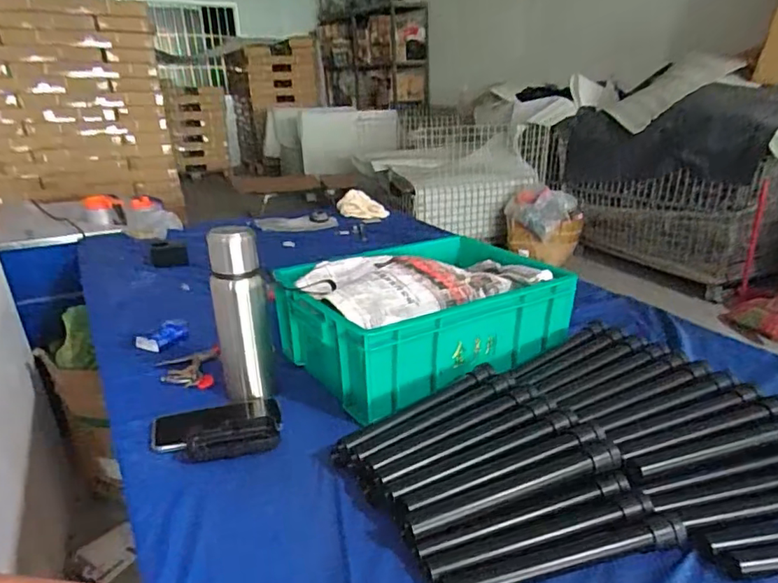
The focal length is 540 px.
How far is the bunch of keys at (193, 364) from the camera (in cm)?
87.9
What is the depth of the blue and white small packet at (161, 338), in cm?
96.2
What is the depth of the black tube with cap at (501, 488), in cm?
56.8
